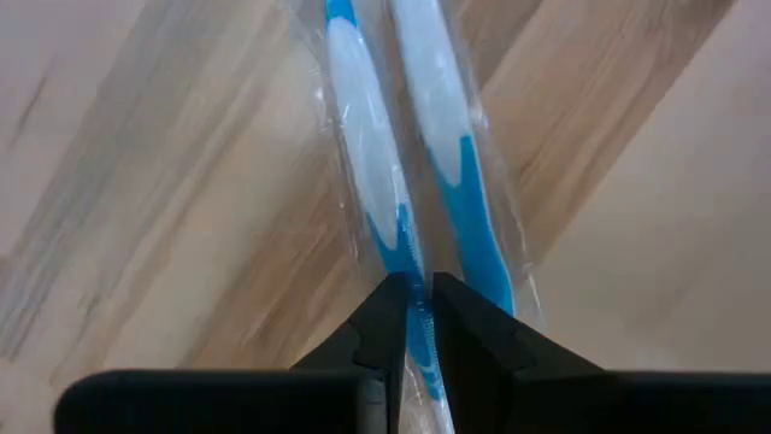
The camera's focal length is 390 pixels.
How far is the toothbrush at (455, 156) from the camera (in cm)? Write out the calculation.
True size: about 1.2 cm
Endpoints: (433, 163), (476, 151)
Apparent size = sqrt((476 - 433)^2 + (163 - 151)^2) = 45 px
Distance = focal length * true size / apparent size = 390 * 1.2 / 45 = 10.4 cm
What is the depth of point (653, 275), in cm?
11.7
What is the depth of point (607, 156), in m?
0.110
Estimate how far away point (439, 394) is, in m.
0.118
